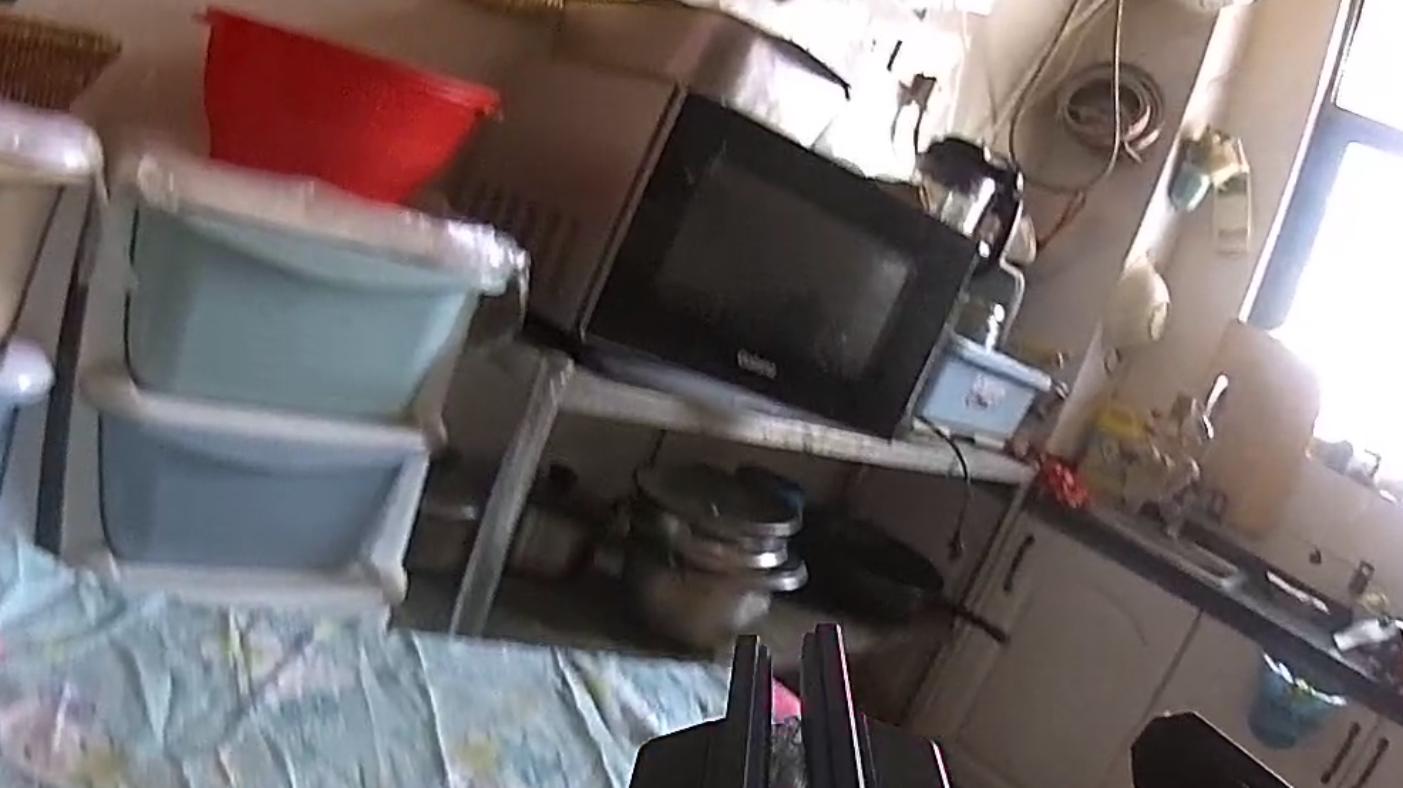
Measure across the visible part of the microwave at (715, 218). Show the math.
Actual size ≈ 24.7 cm
Endpoints: (652, 358), (759, 123)
Size in pixels = √((759 - 652)² + (358 - 123)²) = 258 px
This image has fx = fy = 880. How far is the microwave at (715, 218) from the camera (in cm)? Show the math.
Depth = focal length · actual size / size in pixels = 880 · 24.7 / 258 = 84.2 cm
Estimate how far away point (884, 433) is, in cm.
97.5
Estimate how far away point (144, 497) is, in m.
0.571
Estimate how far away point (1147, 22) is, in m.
1.758
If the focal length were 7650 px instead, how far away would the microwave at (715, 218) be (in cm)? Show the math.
Depth = focal length · actual size / size in pixels = 7650 · 24.7 / 258 = 732.4 cm
